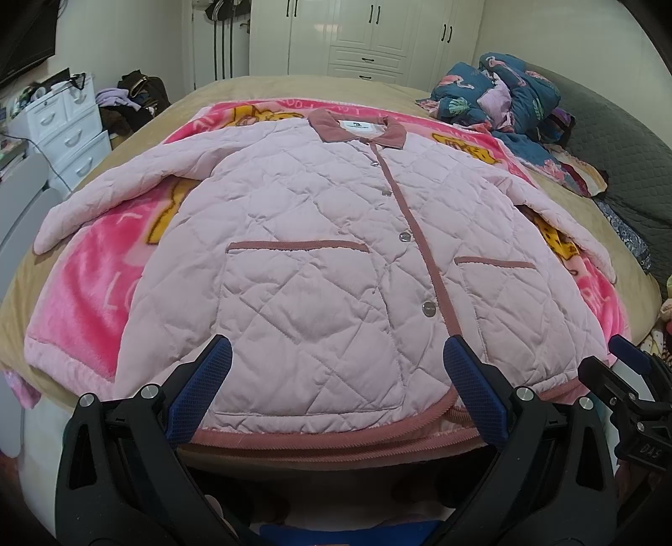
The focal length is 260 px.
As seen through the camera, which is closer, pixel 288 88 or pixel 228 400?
pixel 228 400

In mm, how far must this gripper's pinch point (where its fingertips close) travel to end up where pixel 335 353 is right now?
69

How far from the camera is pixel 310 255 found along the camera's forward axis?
24.6cm

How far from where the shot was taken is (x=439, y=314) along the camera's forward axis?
0.228 metres

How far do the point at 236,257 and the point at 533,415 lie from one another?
25.0 centimetres

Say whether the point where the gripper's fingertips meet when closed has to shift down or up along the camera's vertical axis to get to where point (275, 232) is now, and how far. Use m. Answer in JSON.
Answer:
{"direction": "up", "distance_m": 0.072}

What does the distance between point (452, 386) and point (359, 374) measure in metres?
0.079

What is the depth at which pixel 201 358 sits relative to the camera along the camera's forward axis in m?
0.088

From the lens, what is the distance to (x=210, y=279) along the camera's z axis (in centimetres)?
21.7

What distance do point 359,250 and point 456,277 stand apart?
11.1cm

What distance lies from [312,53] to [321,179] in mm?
2542

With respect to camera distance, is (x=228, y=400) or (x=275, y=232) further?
(x=275, y=232)

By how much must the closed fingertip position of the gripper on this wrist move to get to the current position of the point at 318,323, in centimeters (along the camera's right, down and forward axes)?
(-1.4, 1.0, 7.3)

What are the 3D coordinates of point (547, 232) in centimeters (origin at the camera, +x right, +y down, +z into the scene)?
(44.5, -7.4, 40.6)

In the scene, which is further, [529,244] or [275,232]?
[529,244]

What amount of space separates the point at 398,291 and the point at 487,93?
119.3 centimetres

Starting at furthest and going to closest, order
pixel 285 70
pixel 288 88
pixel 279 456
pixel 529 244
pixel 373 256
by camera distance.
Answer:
pixel 285 70, pixel 288 88, pixel 529 244, pixel 373 256, pixel 279 456

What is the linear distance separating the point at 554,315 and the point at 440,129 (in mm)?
760

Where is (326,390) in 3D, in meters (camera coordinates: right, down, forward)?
(-0.007, 0.091, 0.175)

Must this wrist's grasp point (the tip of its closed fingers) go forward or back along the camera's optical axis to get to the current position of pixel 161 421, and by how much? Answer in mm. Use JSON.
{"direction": "back", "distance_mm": 76}

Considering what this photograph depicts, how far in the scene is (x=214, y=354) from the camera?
0.093m

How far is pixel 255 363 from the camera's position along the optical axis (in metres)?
0.177

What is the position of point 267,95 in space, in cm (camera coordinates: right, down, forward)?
(-28.4, -71.2, 87.9)

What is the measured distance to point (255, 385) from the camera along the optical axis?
0.548ft

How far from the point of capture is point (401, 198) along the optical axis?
36.3 cm

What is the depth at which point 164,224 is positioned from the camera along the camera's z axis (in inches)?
12.00

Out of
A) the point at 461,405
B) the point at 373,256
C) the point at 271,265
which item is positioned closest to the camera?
the point at 461,405
